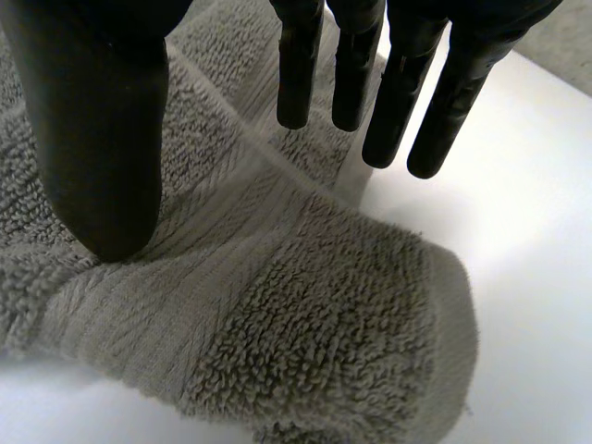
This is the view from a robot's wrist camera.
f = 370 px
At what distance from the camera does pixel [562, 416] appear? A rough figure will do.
8 in
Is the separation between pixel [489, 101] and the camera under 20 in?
yes
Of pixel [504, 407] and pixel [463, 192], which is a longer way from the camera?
pixel [463, 192]
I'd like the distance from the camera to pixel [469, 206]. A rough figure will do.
11 in
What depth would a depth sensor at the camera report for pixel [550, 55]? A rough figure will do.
18 in
